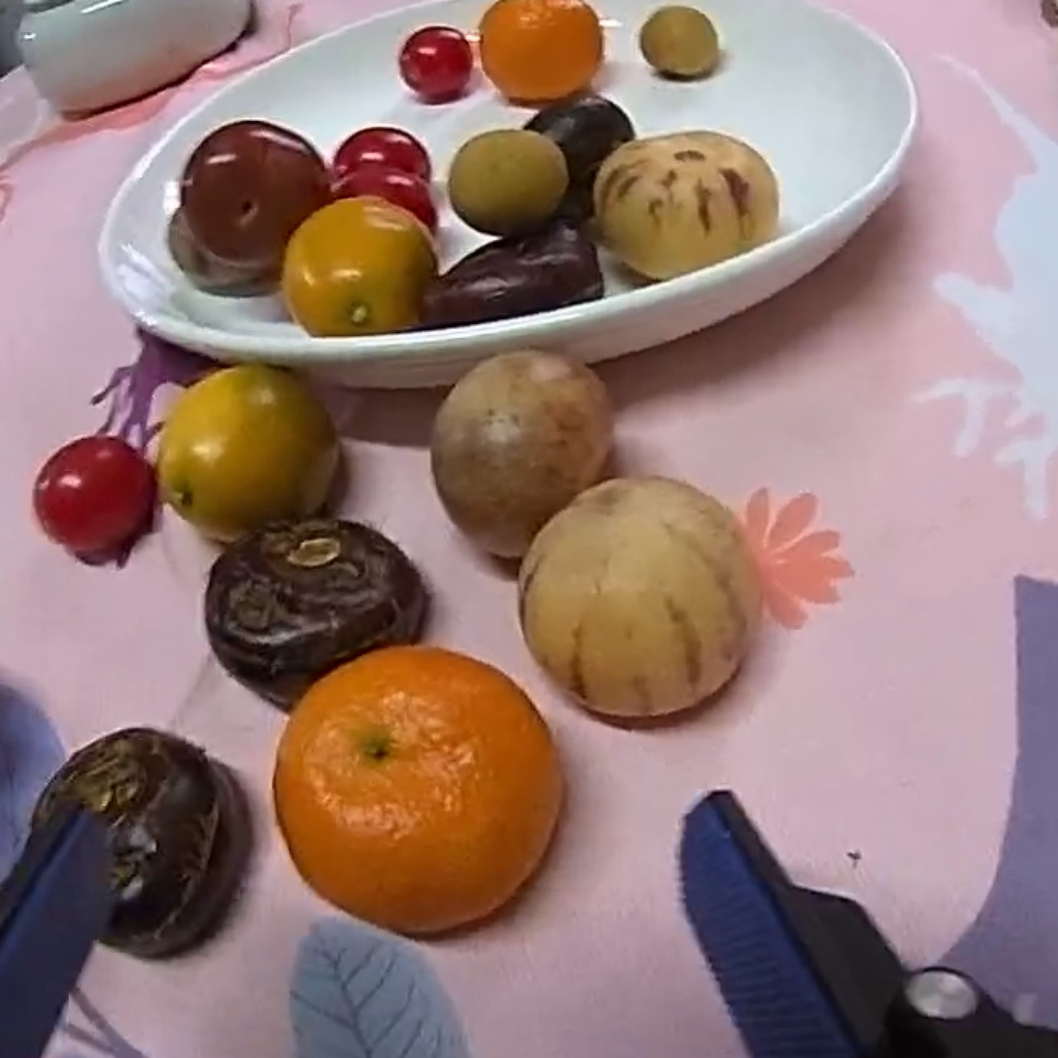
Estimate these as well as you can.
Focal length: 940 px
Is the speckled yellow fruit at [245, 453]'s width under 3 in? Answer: yes
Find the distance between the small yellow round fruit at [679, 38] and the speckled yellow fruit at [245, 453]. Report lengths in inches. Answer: ~9.1 in
